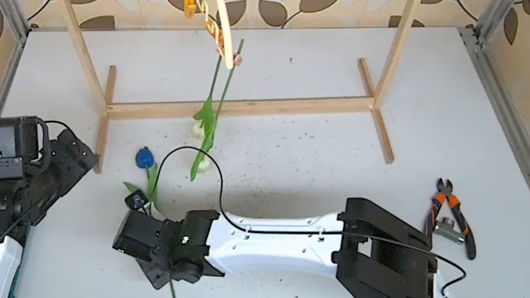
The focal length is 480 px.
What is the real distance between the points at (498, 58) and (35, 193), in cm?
116.6
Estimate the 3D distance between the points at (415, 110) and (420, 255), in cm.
59.4
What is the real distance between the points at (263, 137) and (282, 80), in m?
0.165
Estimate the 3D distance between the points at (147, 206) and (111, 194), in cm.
6.6
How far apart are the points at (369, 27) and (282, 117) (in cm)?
37.6
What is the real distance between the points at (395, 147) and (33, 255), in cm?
74.3
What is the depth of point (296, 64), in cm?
116.5
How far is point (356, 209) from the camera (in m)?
0.525
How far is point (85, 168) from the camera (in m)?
0.675
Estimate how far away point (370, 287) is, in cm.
47.8
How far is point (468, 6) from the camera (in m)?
1.207
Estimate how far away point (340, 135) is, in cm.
103.8
